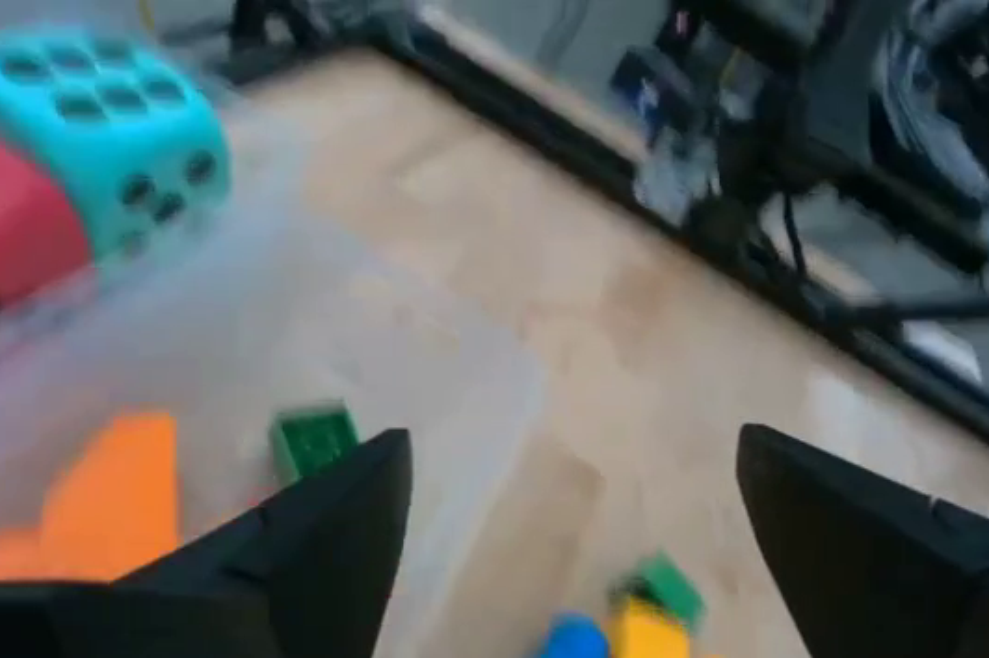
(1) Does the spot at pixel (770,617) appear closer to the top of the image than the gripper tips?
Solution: No.
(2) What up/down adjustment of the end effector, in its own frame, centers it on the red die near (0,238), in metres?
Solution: The gripper should go 0.021 meters up.
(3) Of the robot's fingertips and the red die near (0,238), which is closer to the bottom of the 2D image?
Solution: The robot's fingertips are closer to the bottom edge than the red die near (0,238).
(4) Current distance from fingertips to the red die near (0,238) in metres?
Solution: My estimate: 0.203 meters.
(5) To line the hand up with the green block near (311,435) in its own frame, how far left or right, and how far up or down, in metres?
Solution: Go 0.095 meters left and 0.066 meters down.
